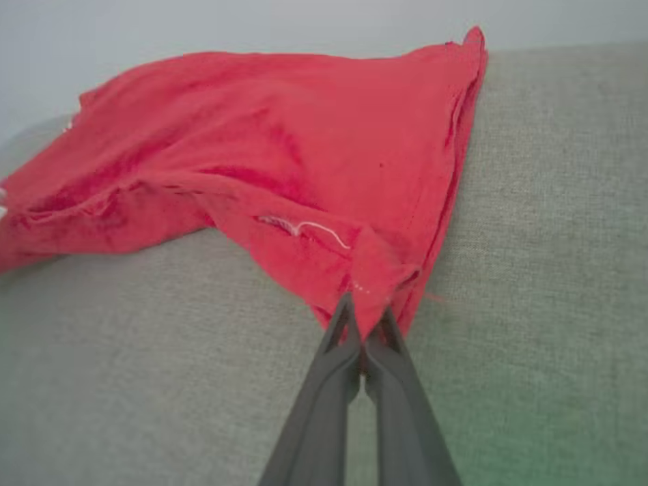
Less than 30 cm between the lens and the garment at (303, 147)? Yep
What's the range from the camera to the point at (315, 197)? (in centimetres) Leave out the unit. 18.3
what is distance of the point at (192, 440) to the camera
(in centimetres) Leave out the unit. 15.2
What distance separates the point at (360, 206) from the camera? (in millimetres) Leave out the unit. 170
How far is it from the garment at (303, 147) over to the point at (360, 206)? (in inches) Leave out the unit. 2.1
